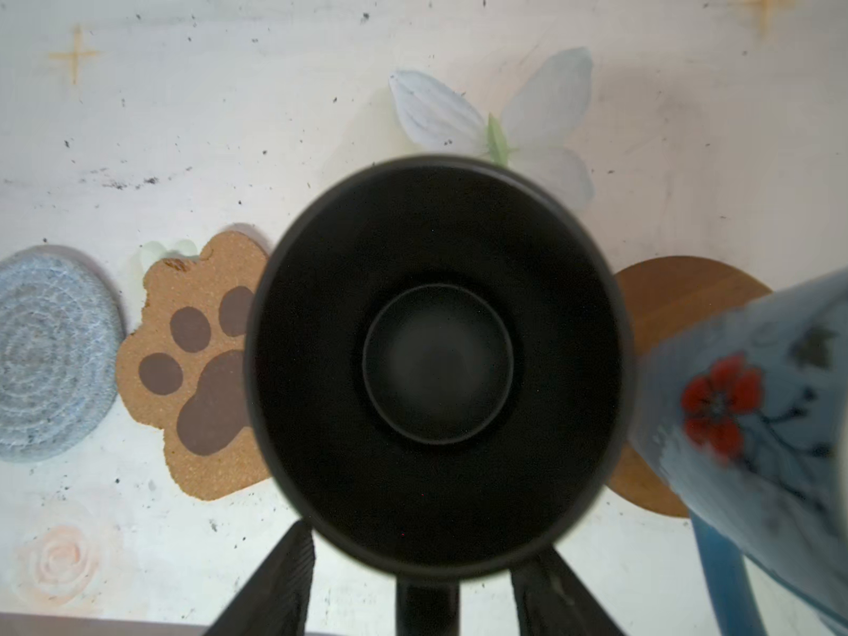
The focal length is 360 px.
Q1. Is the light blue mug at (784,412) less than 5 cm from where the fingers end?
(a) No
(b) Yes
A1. a

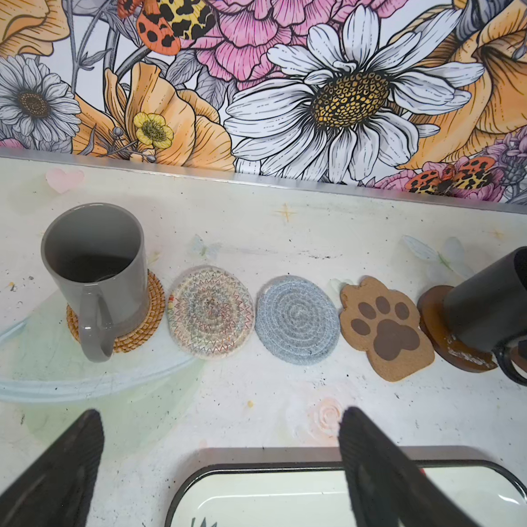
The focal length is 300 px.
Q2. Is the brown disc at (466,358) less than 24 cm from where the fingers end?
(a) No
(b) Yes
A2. a

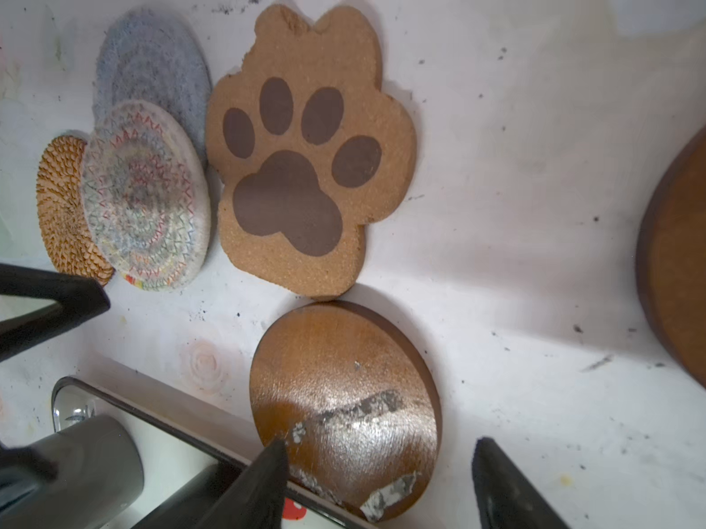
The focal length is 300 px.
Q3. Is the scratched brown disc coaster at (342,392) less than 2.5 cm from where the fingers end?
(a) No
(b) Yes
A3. a

